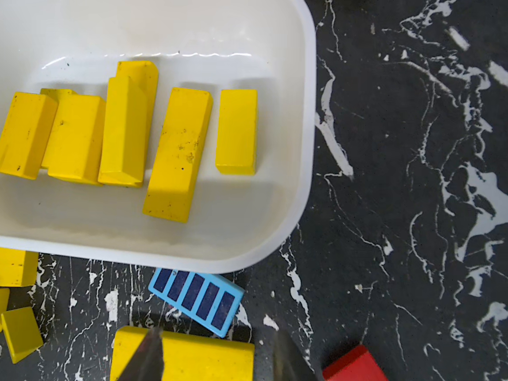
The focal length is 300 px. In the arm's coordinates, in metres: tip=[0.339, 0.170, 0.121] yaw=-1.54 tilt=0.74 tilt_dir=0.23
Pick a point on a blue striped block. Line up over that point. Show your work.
Blue striped block: pixel (202, 295)
Spot straight below the gripper: (248, 301)
Gap right in the image: about -0.028 m
Gap up in the image: about 0.004 m
Image right, in the arm's axes = (cos(yaw), sin(yaw)) = (cos(-1.54), sin(-1.54)) = (0.031, -1.000)
Image up, in the arm's axes = (-sin(yaw), cos(yaw)) = (1.000, 0.031)
Move = gap right * image right + gap up * image up = -0.028 * (0.031, -1.000) + 0.004 * (1.000, 0.031) = (0.003, 0.028) m
New position = tip + move = (0.339, 0.170) + (0.003, 0.028) = (0.342, 0.198) m
Distance to move = sqrt(0.003^2 + 0.028^2) = 0.028 m
Lined up before moving (within 0.02 m)? 0.028 >= 0.02, so no
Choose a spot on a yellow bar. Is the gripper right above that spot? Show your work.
Yellow bar: pixel (175, 165)
Spot straight below the gripper: (248, 301)
Gap right in the image: about -0.046 m
Gap up in the image: about 0.083 m
Image right, in the arm's axes = (cos(yaw), sin(yaw)) = (cos(-1.54), sin(-1.54)) = (0.031, -1.000)
Image up, in the arm's axes = (-sin(yaw), cos(yaw)) = (1.000, 0.031)
Move = gap right * image right + gap up * image up = -0.046 * (0.031, -1.000) + 0.083 * (1.000, 0.031) = (0.082, 0.049) m
New position = tip + move = (0.339, 0.170) + (0.082, 0.049) = (0.421, 0.219) m
Distance to move = sqrt(0.082^2 + 0.049^2) = 0.096 m
Lined up (within 0.02 m)? 0.096 >= 0.02, so no
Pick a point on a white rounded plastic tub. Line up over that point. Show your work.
White rounded plastic tub: pixel (219, 23)
Spot straight below the gripper: (248, 301)
Gap right in the image: about -0.013 m
Gap up in the image: about 0.173 m
Image right, in the arm's axes = (cos(yaw), sin(yaw)) = (cos(-1.54), sin(-1.54)) = (0.031, -1.000)
Image up, in the arm's axes = (-sin(yaw), cos(yaw)) = (1.000, 0.031)
Move = gap right * image right + gap up * image up = -0.013 * (0.031, -1.000) + 0.173 * (1.000, 0.031) = (0.173, 0.018) m
New position = tip + move = (0.339, 0.170) + (0.173, 0.018) = (0.512, 0.188) m
Distance to move = sqrt(0.173^2 + 0.018^2) = 0.174 m
Lined up before moving (within 0.02 m)? 0.174 >= 0.02, so no
